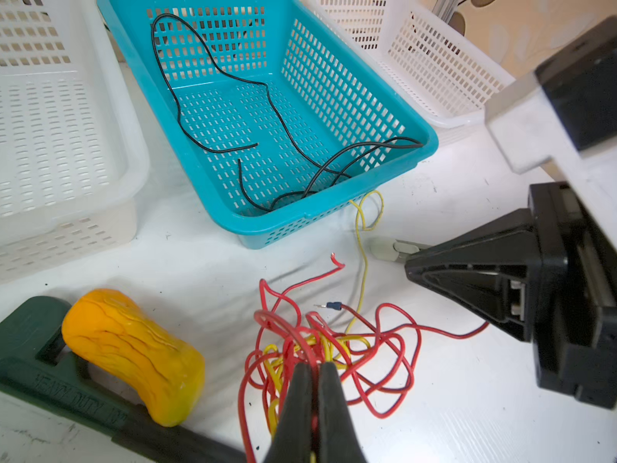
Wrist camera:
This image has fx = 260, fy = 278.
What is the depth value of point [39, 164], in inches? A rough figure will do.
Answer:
11
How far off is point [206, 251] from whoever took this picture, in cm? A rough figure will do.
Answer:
28
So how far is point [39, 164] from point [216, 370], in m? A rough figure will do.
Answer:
0.28
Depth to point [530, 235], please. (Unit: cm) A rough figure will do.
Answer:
13
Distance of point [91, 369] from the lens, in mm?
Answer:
210
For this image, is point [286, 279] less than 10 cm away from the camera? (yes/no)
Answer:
no
